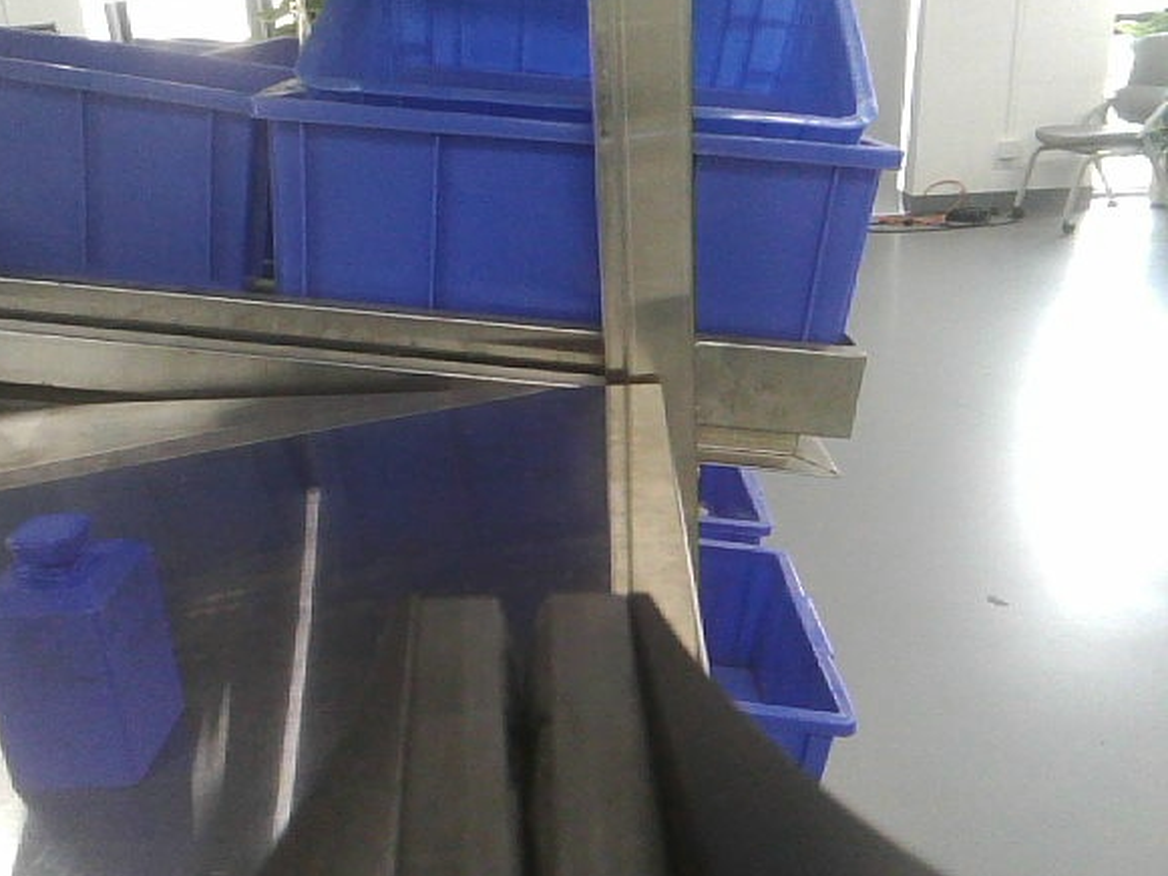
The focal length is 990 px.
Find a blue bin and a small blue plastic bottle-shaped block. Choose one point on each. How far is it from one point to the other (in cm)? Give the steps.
Blue bin: at (45, 153), depth ≈ 79.2 cm
Small blue plastic bottle-shaped block: at (71, 635), depth ≈ 31.9 cm
Gap in the image plane ≈ 35.6 cm
Depth gap = 79.2 - 31.9 = 47.3 cm
Total distance = √(gap in the image plane² + depth gap²) = √(35.6² + 47.3²) = 59.2 cm
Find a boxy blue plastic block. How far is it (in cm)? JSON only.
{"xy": [762, 631], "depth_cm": 126.4}
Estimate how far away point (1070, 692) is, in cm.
152.4
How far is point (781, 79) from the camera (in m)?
1.003
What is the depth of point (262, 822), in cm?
31.3
